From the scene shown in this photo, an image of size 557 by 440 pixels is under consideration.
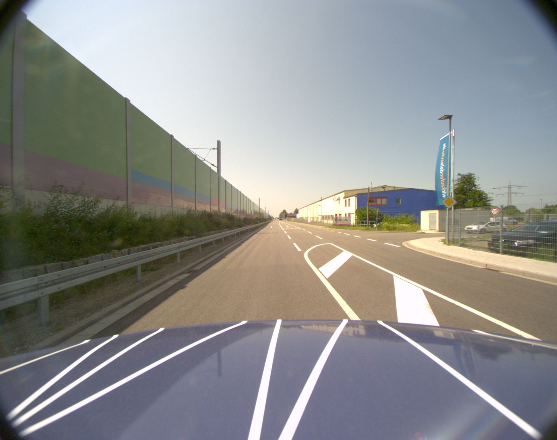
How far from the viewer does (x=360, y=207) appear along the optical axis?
1509 inches

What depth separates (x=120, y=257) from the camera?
619 cm

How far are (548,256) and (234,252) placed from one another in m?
12.3

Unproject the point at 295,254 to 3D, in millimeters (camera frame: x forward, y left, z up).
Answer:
(9094, -738, -1518)

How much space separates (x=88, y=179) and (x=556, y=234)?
16.0m

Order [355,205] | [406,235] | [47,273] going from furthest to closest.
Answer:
[355,205]
[406,235]
[47,273]

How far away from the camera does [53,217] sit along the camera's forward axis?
5234 millimetres

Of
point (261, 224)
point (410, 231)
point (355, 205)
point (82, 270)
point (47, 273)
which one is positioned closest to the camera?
point (47, 273)

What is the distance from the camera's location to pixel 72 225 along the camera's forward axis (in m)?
5.43

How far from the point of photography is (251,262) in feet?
25.4

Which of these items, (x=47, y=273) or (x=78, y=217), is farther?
(x=78, y=217)

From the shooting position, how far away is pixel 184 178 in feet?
46.2

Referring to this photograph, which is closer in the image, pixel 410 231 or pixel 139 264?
pixel 139 264

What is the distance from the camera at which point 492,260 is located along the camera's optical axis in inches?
299

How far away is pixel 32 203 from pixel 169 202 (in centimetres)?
687

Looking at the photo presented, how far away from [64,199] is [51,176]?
73 centimetres

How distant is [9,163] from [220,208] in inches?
713

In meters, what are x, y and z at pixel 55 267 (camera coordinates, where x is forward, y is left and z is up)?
(4.62, 5.30, -1.07)

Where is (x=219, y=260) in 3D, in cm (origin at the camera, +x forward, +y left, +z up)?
(836, 256, -165)

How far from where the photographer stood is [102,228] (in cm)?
627

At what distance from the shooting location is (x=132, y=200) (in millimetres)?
9014

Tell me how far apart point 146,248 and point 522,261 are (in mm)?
14340

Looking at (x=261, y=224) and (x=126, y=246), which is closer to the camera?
(x=126, y=246)
